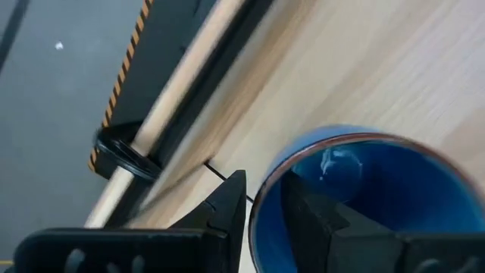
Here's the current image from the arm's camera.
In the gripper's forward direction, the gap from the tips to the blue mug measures 2.9 centimetres.
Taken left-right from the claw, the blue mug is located 6.4 centimetres right.
